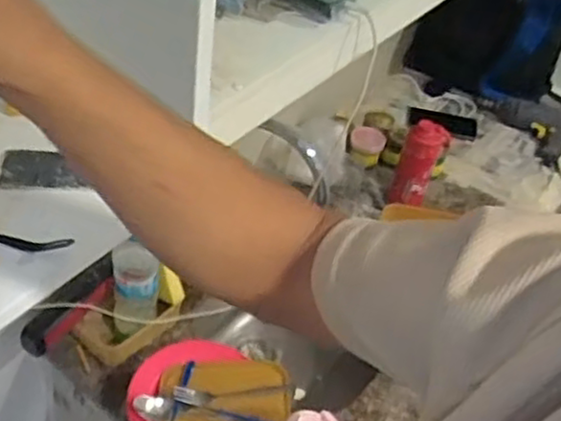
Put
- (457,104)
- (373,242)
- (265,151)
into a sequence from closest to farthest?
1. (373,242)
2. (265,151)
3. (457,104)

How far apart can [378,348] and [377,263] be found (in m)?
0.046

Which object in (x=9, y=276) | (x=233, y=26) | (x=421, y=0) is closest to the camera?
(x=9, y=276)

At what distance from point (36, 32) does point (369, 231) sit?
220 millimetres

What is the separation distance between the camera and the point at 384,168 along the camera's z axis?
175.4 centimetres

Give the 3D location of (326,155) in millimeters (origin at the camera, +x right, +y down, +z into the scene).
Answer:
(101, -125, 1620)

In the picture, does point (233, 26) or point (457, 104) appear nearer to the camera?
point (233, 26)

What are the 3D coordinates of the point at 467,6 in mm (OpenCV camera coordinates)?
(464, -515, 1838)

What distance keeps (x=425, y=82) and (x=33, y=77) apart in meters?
1.788

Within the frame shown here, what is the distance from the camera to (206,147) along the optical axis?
40.3 cm

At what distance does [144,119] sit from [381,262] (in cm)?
15.1

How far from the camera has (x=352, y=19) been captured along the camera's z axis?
0.874 metres

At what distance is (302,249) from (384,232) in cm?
5.0

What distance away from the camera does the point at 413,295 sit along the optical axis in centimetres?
37.8

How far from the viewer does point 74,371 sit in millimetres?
1255

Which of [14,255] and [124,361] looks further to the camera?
[124,361]

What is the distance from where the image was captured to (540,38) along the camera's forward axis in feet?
6.217

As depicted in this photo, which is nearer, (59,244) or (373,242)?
(373,242)

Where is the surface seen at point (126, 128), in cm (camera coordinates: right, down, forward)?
(-7.7, -4.1, 34.7)

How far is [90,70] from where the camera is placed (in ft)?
1.097

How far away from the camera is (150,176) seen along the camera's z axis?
368mm

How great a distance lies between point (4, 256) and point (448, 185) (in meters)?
1.337

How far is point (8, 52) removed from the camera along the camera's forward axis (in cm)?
28.8
